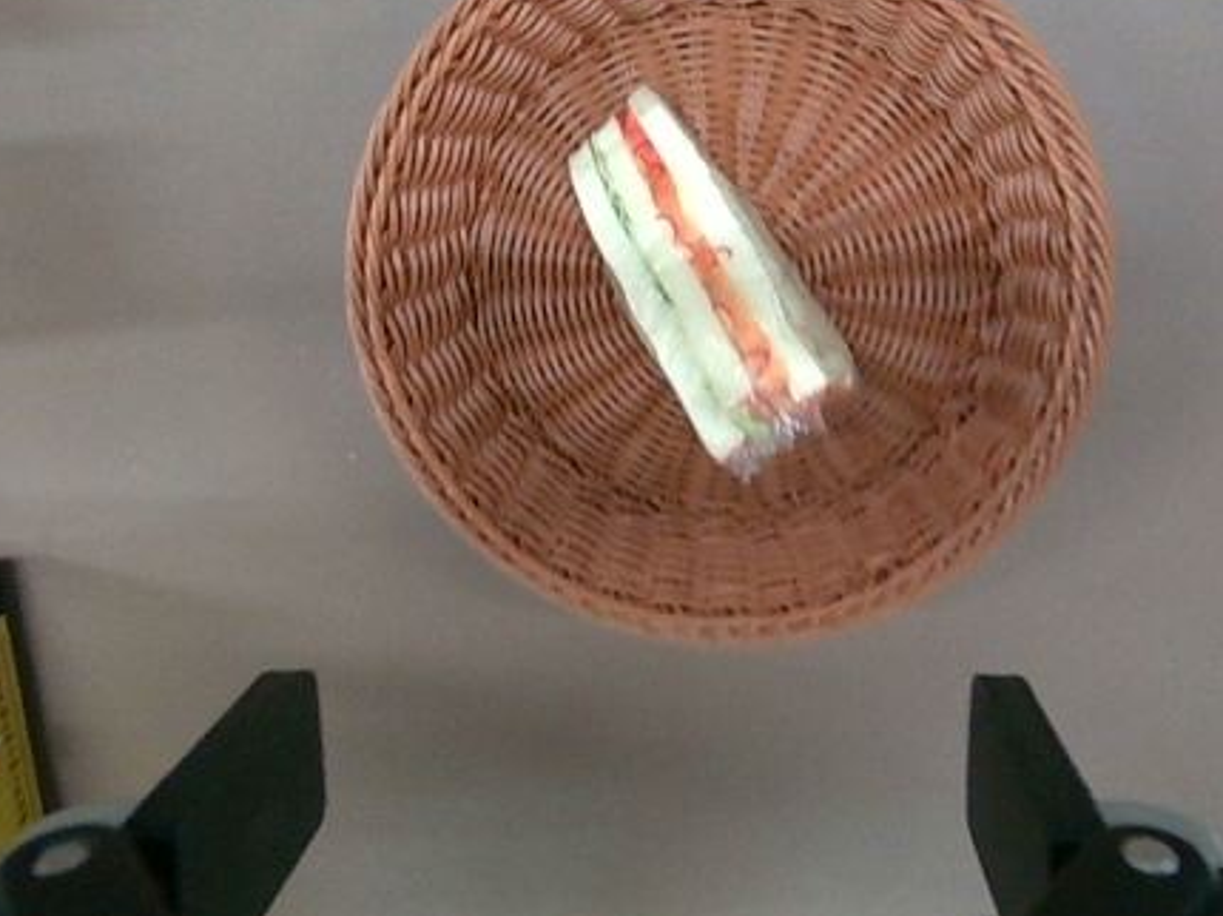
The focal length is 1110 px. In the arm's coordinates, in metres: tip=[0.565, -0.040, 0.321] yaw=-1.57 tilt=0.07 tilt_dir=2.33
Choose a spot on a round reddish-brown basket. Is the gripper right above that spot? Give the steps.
Round reddish-brown basket: pixel (957, 66)
Where the gripper would land: (725, 364)
Offset right in the picture: about 0.084 m
Offset up in the picture: about 0.097 m
Picture right, in the arm's axes = (cos(yaw), sin(yaw)) = (cos(-1.57), sin(-1.57)) = (0.001, -1.000)
Picture up, in the arm's axes = (-sin(yaw), cos(yaw)) = (1.000, 0.001)
Move = offset right * picture right + offset up * picture up = 0.084 * (0.001, -1.000) + 0.097 * (1.000, 0.001) = (0.097, -0.084) m
Goal = tip + move = (0.565, -0.040) + (0.097, -0.084) = (0.662, -0.124) m
Distance to move = sqrt(0.097^2 + (-0.084)^2) = 0.128 m
Lined up (within 0.02 m)? 0.128 >= 0.02, so no
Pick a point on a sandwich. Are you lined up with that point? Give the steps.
Sandwich: pixel (706, 288)
Where the gripper would land: (725, 364)
Offset right in the picture: about -0.007 m
Offset up in the picture: about 0.022 m
Picture right, in the arm's axes = (cos(yaw), sin(yaw)) = (cos(-1.57), sin(-1.57)) = (0.001, -1.000)
Picture up, in the arm's axes = (-sin(yaw), cos(yaw)) = (1.000, 0.001)
Move = offset right * picture right + offset up * picture up = -0.007 * (0.001, -1.000) + 0.022 * (1.000, 0.001) = (0.022, 0.007) m
Goal = tip + move = (0.565, -0.040) + (0.022, 0.007) = (0.587, -0.033) m
Distance to move = sqrt(0.022^2 + 0.007^2) = 0.023 m
Lined up (within 0.02 m)? 0.023 >= 0.02, so no
